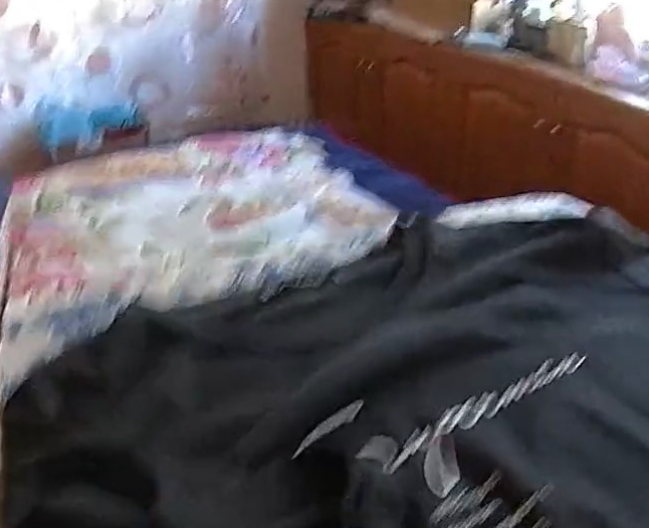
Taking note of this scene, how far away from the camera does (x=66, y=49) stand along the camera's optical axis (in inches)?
72.08

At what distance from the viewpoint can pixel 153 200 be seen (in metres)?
1.215

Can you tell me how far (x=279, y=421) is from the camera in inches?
10.62

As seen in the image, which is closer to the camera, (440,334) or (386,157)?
(440,334)

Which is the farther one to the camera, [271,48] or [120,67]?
[271,48]

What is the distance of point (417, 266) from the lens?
1.359 ft

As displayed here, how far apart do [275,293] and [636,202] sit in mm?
1271

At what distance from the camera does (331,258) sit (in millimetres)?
449

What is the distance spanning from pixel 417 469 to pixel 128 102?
78.62 inches

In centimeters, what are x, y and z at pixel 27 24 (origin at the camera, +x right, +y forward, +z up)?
(-88.6, 171.9, 82.2)

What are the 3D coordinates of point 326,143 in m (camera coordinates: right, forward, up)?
(0.011, 1.561, 0.309)

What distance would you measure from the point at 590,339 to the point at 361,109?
1.922 metres

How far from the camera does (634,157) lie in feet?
4.388

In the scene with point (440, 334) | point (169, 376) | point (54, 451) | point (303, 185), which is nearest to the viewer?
point (54, 451)

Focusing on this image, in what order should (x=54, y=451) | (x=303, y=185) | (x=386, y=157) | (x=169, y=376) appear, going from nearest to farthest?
(x=54, y=451)
(x=169, y=376)
(x=303, y=185)
(x=386, y=157)

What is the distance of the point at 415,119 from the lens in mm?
1974

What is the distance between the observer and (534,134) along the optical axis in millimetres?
1582

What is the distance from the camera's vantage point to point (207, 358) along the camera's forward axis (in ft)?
1.047

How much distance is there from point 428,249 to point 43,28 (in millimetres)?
1803

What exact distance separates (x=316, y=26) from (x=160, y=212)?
138.9cm

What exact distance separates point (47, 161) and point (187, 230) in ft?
3.636

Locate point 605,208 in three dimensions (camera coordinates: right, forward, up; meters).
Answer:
(0.711, 1.448, 0.171)
